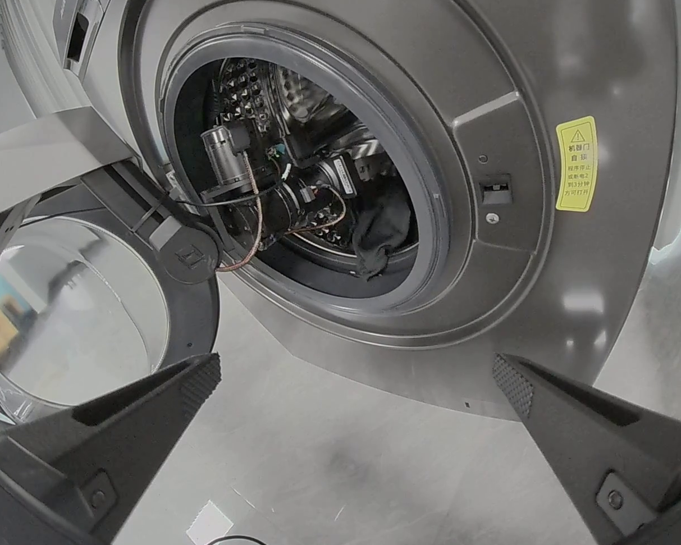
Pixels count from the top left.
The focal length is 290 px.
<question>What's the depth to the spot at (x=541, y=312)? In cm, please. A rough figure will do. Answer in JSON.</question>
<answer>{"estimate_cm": 21}</answer>
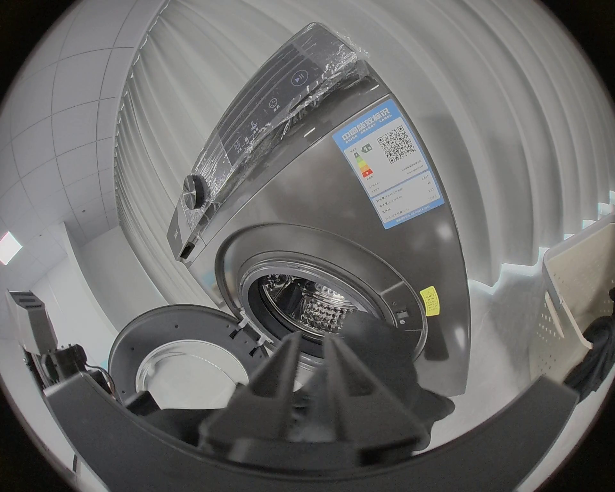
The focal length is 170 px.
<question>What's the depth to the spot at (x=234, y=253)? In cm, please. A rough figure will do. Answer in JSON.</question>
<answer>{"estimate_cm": 30}</answer>
